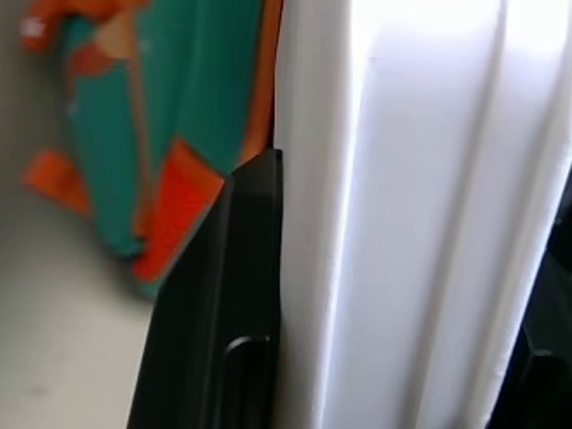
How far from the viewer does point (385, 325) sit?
8.2 cm

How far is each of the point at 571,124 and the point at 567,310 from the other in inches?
1.22

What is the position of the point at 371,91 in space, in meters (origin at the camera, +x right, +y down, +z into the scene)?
(0.009, -0.013, 0.069)

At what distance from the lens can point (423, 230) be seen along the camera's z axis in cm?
7.7

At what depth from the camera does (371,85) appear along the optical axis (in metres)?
0.069

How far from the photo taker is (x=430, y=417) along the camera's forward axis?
0.089 m

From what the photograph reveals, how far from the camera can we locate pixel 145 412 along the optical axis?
77 mm

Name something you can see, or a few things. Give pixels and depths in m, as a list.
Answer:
- case (428, 124): 0.071 m

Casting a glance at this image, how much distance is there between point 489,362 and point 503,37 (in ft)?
0.131

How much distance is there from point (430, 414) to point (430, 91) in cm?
4.3

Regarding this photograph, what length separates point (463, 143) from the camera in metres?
0.072

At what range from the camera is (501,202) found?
0.075 m

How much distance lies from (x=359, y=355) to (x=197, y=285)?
0.023 meters

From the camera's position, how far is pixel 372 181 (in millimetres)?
74

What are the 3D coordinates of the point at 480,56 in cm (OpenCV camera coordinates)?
(2.0, -1.6, 6.8)
